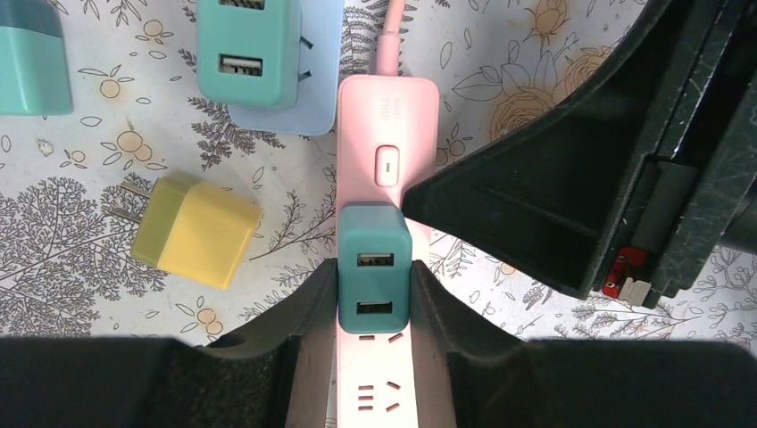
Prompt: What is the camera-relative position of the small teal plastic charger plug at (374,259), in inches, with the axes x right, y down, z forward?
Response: -0.1, 0.6, 5.2

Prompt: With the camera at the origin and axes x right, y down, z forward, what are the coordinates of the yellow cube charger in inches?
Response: -3.1, 0.1, 6.5

